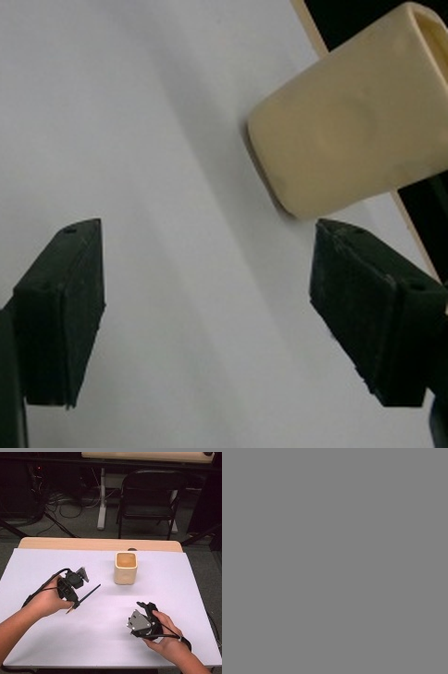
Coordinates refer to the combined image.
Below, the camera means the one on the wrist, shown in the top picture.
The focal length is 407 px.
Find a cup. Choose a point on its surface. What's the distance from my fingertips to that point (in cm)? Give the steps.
Where the fingertips would meet: pixel (204, 247), depth ≈ 11.2 cm
Cup: pixel (364, 116), depth ≈ 20.8 cm
Forward = object depth − fingertip depth = 20.8 − 11.2 = 9.6 cm
Right of the fingertips ≈ 9.0 cm
Down from the fingertips ≈ -6.1 cm
Total distance = √(forward² + right² + down²) = √(9.6² + 9.0² + (-6.1)²) = 14.5 cm
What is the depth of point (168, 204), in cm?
20.5
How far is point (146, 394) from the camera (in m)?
0.16
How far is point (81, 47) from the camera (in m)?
0.20
